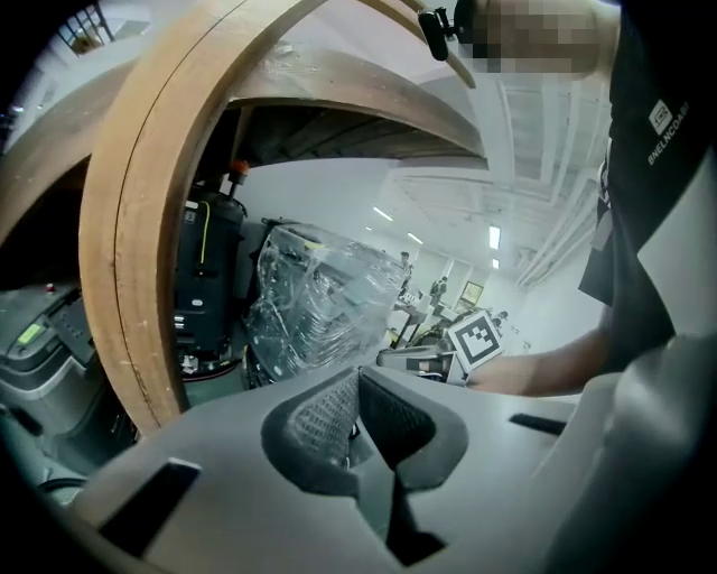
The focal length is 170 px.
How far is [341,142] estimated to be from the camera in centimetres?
106.3

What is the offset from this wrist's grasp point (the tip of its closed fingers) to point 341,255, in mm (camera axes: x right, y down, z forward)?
(-62, -150, 469)

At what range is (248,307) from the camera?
1548 mm

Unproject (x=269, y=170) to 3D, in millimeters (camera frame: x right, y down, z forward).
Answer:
(-781, -1006, 1255)

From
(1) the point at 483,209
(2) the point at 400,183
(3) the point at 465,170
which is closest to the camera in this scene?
(3) the point at 465,170

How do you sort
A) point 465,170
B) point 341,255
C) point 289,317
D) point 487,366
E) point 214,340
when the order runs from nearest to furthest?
point 487,366, point 341,255, point 289,317, point 214,340, point 465,170

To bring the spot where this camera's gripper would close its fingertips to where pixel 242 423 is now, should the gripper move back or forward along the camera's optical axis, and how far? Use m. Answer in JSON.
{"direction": "back", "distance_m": 0.068}

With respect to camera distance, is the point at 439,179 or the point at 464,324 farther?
the point at 439,179

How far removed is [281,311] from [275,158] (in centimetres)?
133.9

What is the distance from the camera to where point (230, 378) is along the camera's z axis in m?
0.899

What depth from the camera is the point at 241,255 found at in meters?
1.391

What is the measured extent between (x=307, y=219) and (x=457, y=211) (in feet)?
9.004

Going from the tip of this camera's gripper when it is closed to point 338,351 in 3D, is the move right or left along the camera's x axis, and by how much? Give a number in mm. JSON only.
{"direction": "left", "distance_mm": 88}

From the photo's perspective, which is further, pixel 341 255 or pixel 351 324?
pixel 351 324

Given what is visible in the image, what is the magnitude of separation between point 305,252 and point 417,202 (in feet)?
11.742

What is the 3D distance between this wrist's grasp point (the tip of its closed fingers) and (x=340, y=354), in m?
0.697

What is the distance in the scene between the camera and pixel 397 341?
7.044ft

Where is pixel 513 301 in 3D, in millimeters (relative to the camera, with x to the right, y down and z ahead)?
(4427, 513, 3739)

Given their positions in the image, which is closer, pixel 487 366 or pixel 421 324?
pixel 487 366

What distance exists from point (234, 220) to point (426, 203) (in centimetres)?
350.3

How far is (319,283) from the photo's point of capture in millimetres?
617

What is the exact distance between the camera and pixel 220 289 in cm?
76.6

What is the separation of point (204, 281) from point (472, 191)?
2.827 m

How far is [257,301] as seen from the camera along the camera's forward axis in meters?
0.729

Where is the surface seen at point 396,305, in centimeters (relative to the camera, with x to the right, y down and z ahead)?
(54.9, 31.6, 230.3)

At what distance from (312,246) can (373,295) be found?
329 mm

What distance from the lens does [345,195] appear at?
6.330 feet
